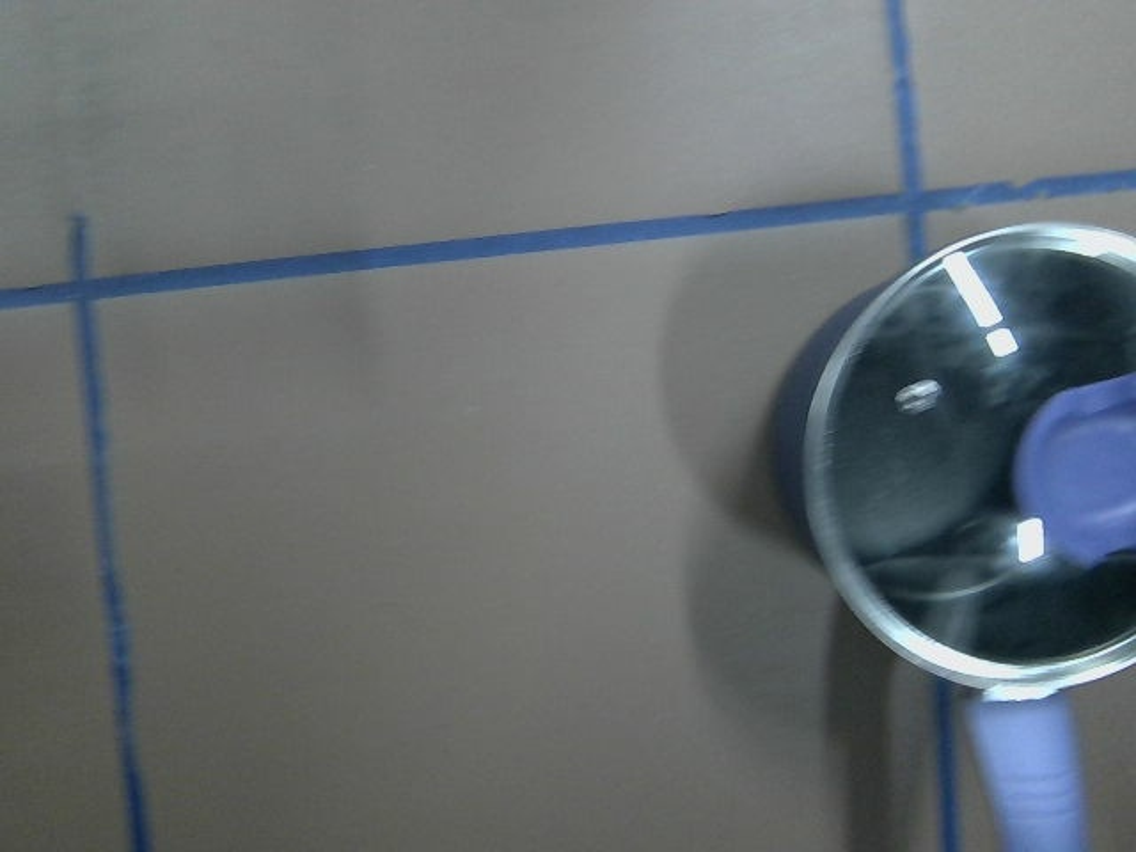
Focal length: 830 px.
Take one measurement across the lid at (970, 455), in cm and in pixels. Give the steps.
True size ≈ 17.7 cm
Edge pixels: (970, 240), (970, 682)
Size in the image = 682 − 240 = 442 px
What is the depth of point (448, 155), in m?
0.397
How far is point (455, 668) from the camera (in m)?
0.405
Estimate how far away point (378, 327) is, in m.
0.400
